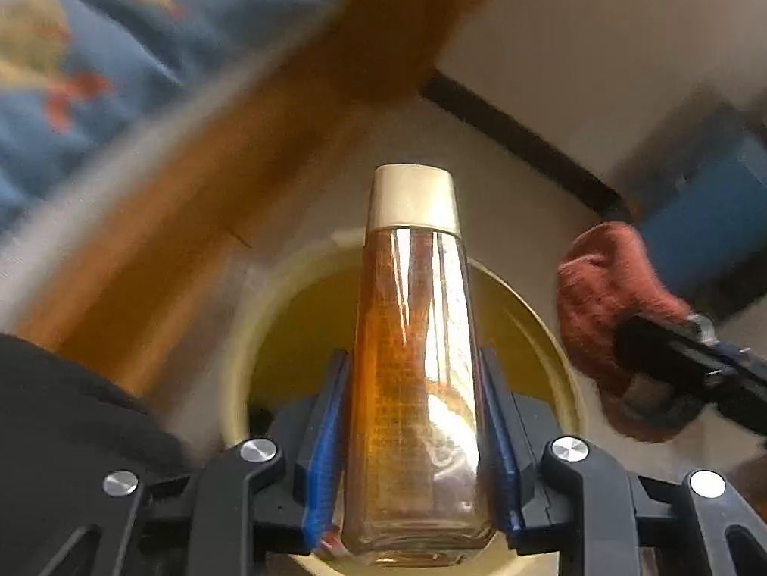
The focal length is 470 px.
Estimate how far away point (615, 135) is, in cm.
98.0
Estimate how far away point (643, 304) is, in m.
0.15
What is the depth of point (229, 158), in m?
0.28
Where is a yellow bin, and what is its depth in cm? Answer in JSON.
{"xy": [312, 280], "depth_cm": 34.1}
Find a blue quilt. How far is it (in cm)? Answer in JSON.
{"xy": [63, 17], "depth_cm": 17.1}
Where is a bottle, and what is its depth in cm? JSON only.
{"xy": [413, 489], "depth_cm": 8.2}
